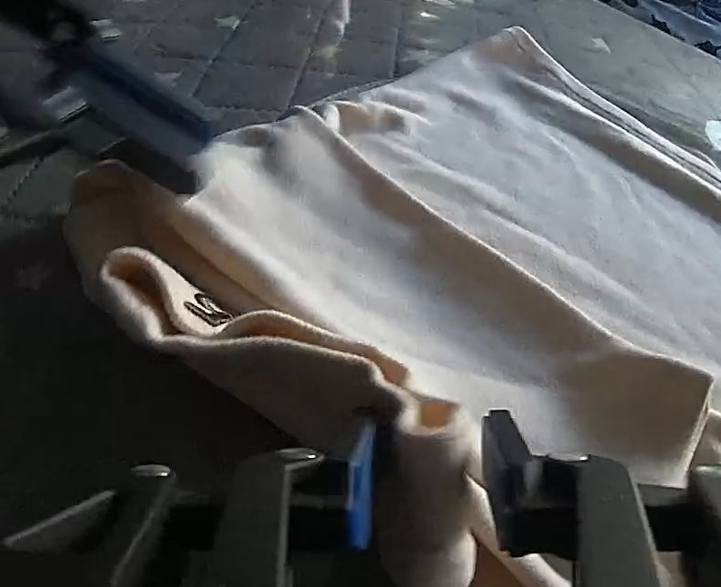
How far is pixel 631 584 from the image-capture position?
0.200ft

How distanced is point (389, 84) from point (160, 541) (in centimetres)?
32.3

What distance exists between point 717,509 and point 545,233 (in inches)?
8.89

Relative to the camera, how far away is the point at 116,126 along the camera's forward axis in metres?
0.178

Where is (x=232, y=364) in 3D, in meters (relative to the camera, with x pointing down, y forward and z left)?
(0.018, 0.167, 0.032)

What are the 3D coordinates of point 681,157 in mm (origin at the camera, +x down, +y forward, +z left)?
(-79, 356, -187)

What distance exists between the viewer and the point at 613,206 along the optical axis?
1.023 ft

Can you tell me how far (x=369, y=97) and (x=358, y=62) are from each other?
6.4 cm

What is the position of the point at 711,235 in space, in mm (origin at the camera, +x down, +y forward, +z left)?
(-28, 304, -175)

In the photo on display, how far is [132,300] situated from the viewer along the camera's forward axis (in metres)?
0.178

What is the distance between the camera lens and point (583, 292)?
0.262 m

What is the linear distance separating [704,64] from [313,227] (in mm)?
433

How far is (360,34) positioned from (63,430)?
0.338m

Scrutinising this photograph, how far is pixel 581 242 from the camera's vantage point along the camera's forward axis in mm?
288

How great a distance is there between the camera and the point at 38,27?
0.574 ft

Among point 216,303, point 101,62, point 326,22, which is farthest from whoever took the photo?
point 326,22

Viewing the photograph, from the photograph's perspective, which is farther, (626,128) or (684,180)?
(626,128)

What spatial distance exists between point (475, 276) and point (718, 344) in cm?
10.7

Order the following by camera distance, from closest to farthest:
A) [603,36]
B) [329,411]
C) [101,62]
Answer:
1. [329,411]
2. [101,62]
3. [603,36]

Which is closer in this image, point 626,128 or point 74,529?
point 74,529

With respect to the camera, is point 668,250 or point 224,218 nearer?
point 224,218

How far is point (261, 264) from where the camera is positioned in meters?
0.218

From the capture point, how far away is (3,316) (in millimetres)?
217
